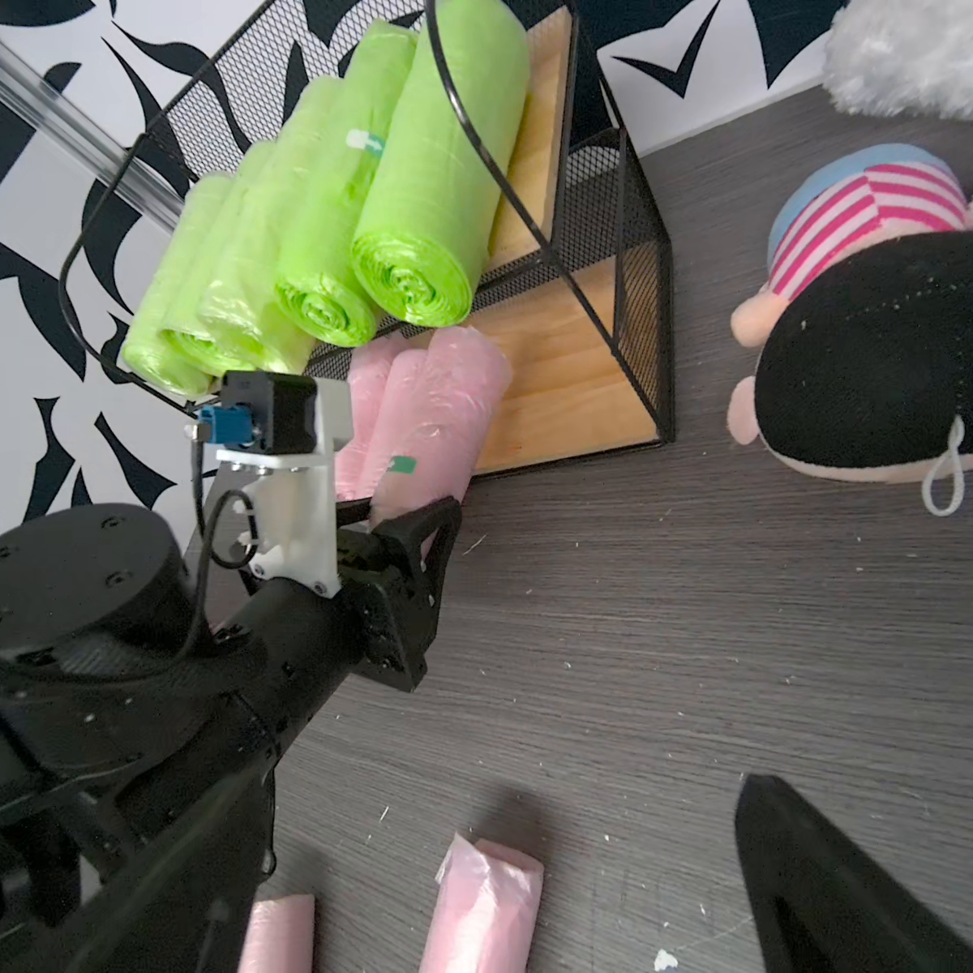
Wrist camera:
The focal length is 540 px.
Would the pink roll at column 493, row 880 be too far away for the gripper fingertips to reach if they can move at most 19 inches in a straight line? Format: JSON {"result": false}
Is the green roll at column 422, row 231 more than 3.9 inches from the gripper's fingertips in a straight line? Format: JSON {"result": true}
